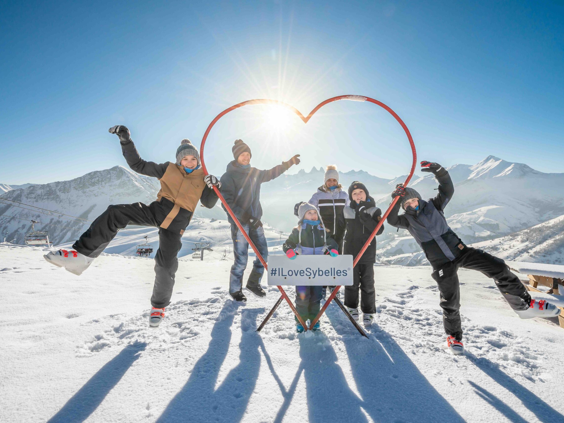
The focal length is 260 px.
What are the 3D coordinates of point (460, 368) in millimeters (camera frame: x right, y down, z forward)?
(1633, 1435, 2309)

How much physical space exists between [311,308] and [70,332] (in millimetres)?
2728

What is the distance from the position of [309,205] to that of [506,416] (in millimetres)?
2753

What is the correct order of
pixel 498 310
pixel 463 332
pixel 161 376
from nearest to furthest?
1. pixel 161 376
2. pixel 463 332
3. pixel 498 310

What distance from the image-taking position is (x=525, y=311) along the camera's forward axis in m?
3.01

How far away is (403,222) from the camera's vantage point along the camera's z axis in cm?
348

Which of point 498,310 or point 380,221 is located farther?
point 498,310

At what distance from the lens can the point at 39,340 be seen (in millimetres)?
2608

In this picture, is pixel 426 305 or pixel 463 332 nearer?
pixel 463 332

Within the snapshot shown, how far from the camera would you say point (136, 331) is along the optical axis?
3.00 meters

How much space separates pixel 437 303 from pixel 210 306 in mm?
3673

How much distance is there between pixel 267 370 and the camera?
2.27 metres

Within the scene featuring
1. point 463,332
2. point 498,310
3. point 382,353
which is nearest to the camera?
point 382,353

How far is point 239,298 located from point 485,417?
3.28m

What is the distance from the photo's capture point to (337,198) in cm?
485

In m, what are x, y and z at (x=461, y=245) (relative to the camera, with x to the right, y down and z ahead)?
(2.24, 0.43, 3.15)

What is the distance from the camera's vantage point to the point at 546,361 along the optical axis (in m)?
2.40

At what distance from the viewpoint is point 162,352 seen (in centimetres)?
253

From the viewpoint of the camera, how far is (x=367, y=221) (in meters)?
3.65

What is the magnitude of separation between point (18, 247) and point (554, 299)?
16447mm

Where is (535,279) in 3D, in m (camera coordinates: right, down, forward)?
(4.39, 1.17, 4.34)

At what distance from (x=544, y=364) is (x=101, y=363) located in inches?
160

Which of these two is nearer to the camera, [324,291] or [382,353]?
[382,353]
